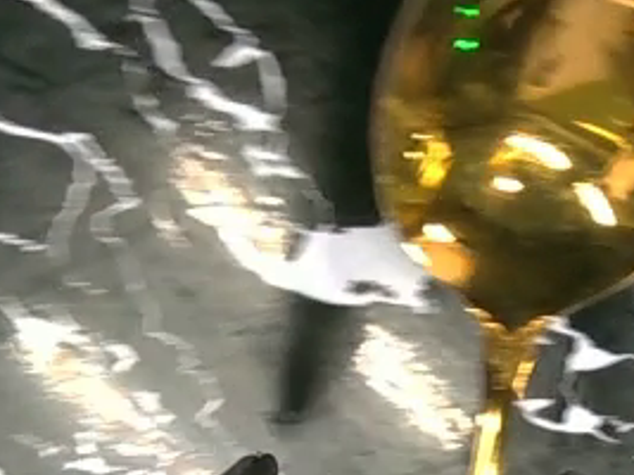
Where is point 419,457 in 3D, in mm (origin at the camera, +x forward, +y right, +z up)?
(154, 17, -37)

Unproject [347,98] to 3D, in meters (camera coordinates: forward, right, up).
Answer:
(0.130, 0.004, 0.018)

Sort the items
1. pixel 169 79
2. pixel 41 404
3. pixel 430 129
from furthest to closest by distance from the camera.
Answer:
pixel 41 404 → pixel 169 79 → pixel 430 129

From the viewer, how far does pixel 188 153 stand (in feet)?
0.45

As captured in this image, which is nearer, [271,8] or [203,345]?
[271,8]

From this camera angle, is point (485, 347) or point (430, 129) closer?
point (430, 129)

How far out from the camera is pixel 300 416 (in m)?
0.15

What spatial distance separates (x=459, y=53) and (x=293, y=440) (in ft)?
0.25

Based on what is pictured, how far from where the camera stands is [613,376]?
0.14 metres

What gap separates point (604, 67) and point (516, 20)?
0.037 feet

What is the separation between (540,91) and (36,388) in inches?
3.94

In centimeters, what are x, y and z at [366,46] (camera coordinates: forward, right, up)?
(12.7, 0.7, 2.5)

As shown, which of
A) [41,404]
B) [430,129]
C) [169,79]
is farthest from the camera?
[41,404]

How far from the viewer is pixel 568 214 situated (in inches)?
4.48

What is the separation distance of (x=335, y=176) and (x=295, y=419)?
0.145ft

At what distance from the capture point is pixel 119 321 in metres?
0.15

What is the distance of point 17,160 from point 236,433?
5.5 centimetres

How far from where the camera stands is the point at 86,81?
13.6 centimetres

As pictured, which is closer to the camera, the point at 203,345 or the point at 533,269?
the point at 533,269

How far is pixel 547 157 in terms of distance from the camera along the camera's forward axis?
11.1 centimetres

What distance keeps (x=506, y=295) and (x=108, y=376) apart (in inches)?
2.80

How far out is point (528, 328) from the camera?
0.13 metres

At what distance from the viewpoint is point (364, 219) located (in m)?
0.14
